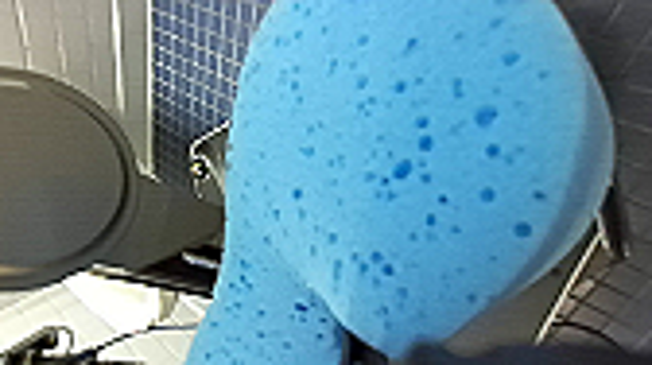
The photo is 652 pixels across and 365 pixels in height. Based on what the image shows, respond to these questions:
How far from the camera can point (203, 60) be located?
0.97 m

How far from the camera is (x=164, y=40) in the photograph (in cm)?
102.9

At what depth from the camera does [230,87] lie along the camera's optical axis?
37.18 inches

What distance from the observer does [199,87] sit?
1.01 m

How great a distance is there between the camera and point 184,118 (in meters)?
1.10

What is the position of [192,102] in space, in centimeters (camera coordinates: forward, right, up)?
(105.5, -38.9, 25.8)

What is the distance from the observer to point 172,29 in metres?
1.00

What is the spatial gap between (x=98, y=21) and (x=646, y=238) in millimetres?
1318

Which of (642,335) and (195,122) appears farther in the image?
(195,122)

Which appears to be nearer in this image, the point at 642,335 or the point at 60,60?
the point at 642,335

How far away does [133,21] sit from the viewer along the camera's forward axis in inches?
39.98

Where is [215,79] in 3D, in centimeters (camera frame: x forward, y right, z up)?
(96.9, -29.0, 30.4)

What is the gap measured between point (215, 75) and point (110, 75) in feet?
1.19

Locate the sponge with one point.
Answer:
[409,176]

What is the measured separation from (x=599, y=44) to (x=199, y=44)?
2.946 feet

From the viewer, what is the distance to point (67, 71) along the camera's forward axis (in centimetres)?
95.2

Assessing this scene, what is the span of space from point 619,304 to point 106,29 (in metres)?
1.35
